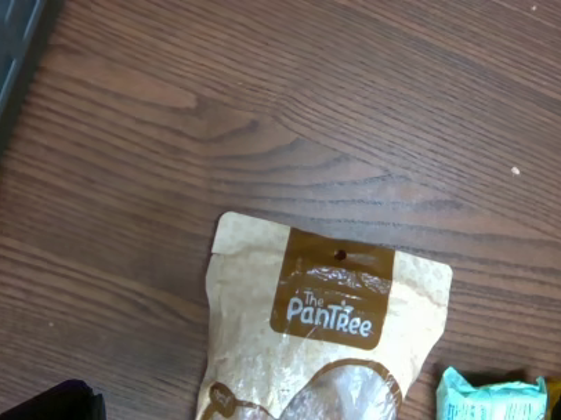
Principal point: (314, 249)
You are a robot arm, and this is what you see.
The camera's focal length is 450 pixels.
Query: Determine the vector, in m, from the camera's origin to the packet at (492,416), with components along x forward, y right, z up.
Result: (0.289, 0.115, -0.108)
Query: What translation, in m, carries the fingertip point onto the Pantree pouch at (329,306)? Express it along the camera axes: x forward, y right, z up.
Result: (0.175, 0.010, 0.000)
